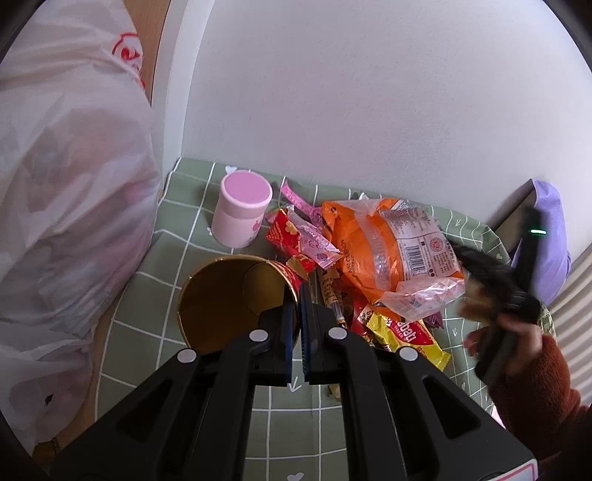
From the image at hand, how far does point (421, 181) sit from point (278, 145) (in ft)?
0.718

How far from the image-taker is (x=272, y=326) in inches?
3.50

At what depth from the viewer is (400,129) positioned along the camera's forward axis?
238 millimetres

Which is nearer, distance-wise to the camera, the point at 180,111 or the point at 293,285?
the point at 293,285

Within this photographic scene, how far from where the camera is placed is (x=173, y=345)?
0.156 meters

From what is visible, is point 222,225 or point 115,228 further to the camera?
point 222,225

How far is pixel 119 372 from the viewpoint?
117 mm

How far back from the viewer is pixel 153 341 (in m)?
0.149

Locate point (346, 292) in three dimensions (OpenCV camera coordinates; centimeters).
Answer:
(5.1, 5.2, 20.6)

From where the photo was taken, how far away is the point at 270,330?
0.086m

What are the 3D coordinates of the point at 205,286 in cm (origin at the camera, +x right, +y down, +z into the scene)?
(-4.9, 2.7, 11.9)

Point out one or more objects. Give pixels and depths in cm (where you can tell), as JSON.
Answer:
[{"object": "green checked cloth", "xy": [185, 236], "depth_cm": 21.7}, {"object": "pink lidded jar", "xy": [240, 211], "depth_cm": 19.6}, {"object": "large white plastic bag", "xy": [66, 192]}, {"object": "big orange bag", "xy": [384, 255], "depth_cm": 19.3}]

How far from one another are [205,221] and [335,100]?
19.8 cm

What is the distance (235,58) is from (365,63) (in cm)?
13.5

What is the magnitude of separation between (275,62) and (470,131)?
271mm

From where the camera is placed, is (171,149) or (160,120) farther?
(171,149)

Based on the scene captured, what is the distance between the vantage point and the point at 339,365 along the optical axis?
69 mm

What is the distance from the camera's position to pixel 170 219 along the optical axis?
21.9 cm
